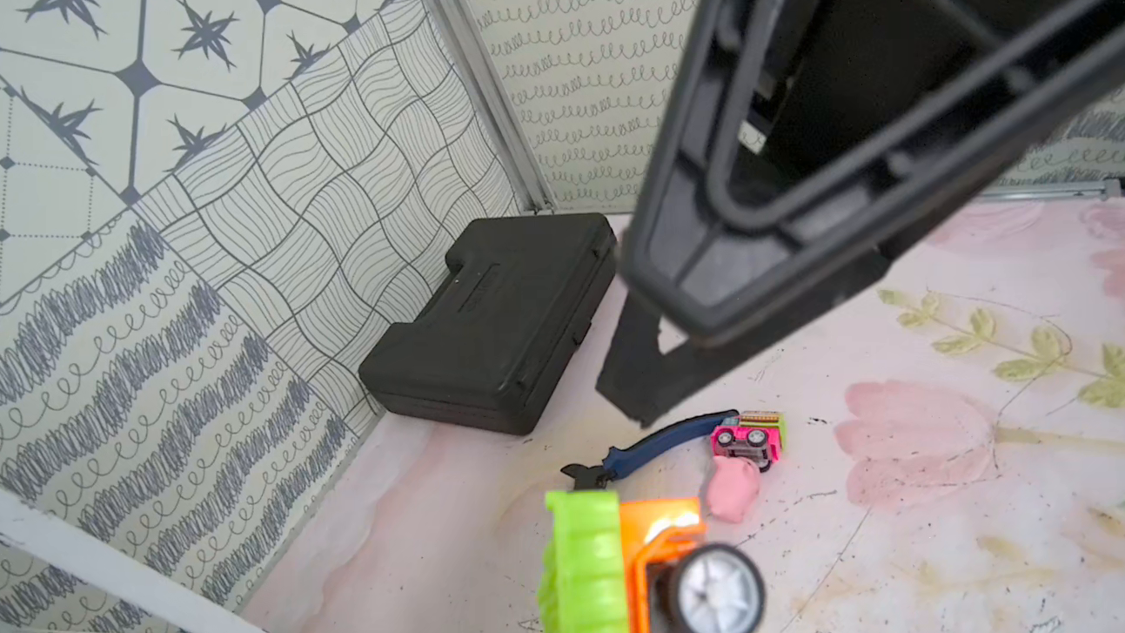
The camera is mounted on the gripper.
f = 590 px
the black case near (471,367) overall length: 23.3 cm
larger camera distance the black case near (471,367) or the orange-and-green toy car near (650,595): the black case
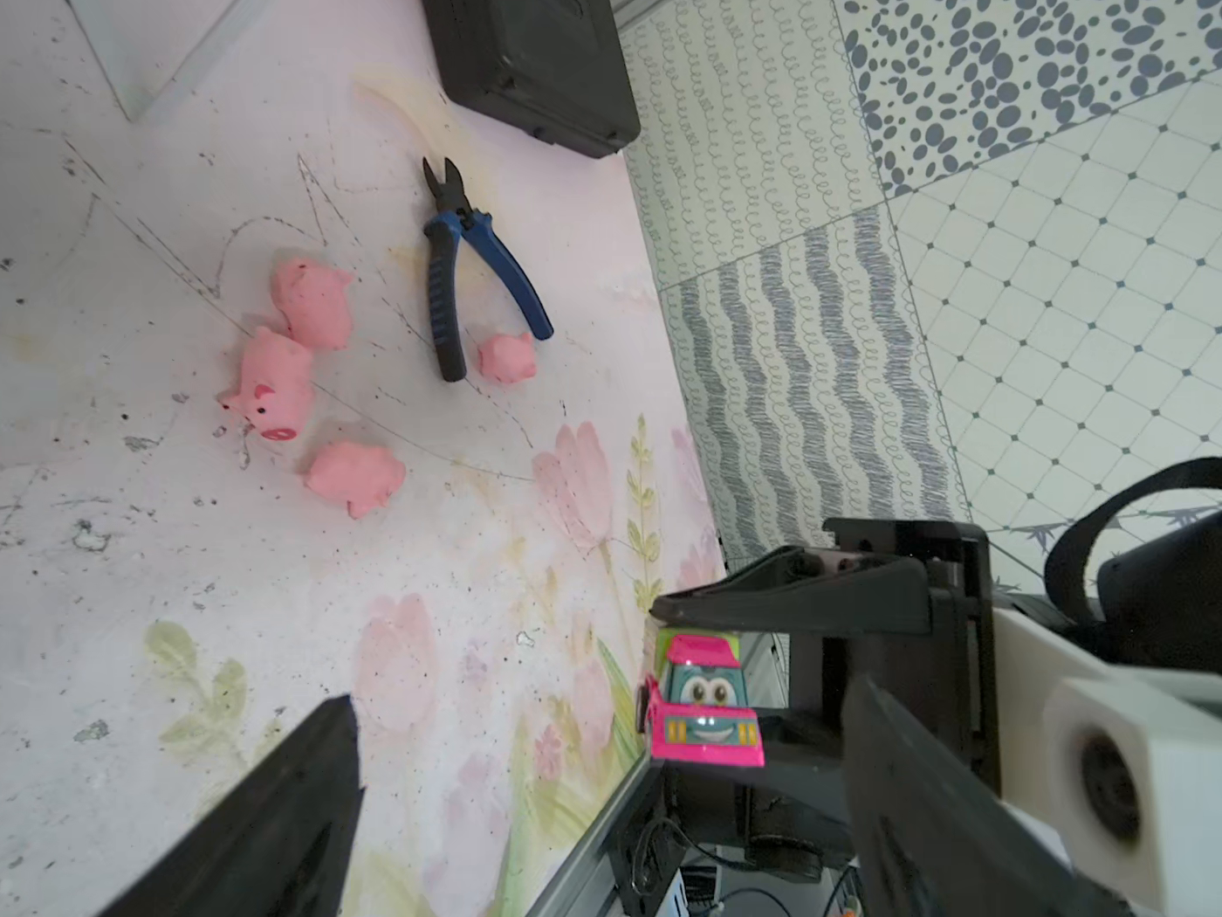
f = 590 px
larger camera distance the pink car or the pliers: the pliers
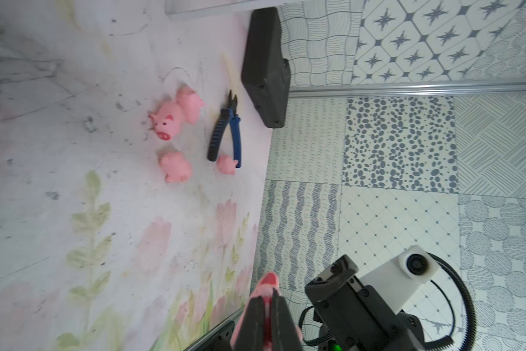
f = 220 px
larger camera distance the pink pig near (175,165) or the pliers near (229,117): the pliers
